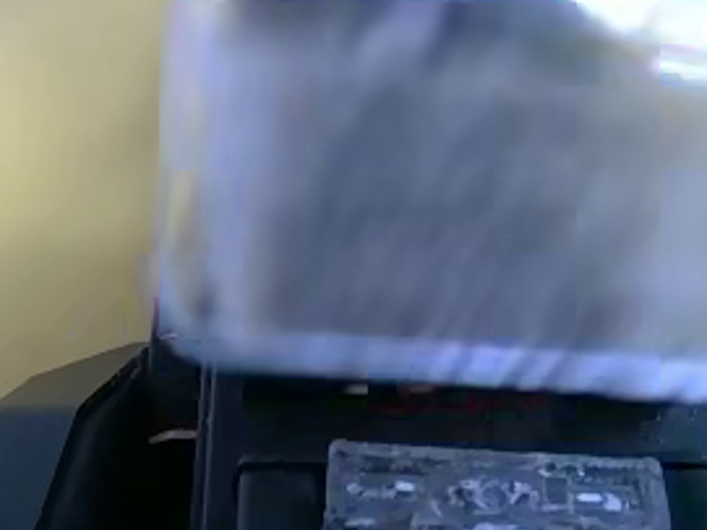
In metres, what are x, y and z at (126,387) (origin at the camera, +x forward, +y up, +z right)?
(0.077, -0.009, -0.017)

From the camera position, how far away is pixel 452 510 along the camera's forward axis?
0.207 ft

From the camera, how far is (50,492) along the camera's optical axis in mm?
65

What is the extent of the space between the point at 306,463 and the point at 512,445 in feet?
0.046

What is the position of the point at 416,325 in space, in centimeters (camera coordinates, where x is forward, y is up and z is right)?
(7.0, -0.4, 0.4)

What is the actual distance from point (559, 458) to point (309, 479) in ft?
0.053

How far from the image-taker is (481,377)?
0.236 feet

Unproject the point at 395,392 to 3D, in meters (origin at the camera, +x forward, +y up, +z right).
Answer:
(0.072, -0.009, 0.003)

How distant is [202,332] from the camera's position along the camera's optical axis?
0.231ft

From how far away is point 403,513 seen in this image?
0.206 feet

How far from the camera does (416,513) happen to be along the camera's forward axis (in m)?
0.063

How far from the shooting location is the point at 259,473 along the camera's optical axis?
0.067 m

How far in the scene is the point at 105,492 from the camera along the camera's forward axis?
0.237 ft

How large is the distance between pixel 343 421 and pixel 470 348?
1.0 centimetres

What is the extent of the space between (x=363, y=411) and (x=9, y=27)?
0.087 metres

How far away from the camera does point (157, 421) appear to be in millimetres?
81
